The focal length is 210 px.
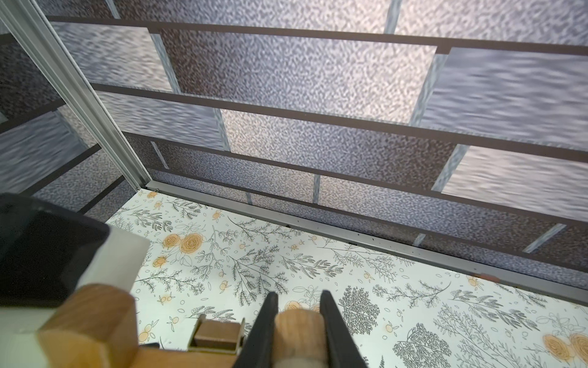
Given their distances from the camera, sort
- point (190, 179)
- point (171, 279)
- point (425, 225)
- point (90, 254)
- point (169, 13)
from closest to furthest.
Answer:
1. point (90, 254)
2. point (169, 13)
3. point (171, 279)
4. point (425, 225)
5. point (190, 179)

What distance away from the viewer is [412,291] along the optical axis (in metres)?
0.328

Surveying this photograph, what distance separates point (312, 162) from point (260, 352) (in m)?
0.303

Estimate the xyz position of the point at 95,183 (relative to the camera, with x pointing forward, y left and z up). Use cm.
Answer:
(44.3, 43.5, 0.4)

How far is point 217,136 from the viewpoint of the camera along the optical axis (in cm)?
37.3

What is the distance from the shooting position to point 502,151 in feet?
0.846

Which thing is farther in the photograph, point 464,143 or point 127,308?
point 464,143

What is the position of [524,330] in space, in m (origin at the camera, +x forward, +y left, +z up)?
(0.292, -0.324, -0.193)

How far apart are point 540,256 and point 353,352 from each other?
1.566 feet

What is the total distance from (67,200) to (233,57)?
0.430 meters

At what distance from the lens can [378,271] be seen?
35.0 cm

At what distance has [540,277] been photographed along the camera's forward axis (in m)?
0.362

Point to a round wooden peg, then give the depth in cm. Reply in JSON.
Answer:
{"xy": [297, 331], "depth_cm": 7.1}

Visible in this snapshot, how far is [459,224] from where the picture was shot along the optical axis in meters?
0.347

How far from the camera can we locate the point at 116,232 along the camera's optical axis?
0.086 m

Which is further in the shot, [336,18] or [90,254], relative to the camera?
[336,18]

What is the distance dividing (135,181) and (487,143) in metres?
0.684

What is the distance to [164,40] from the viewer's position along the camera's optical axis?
286mm
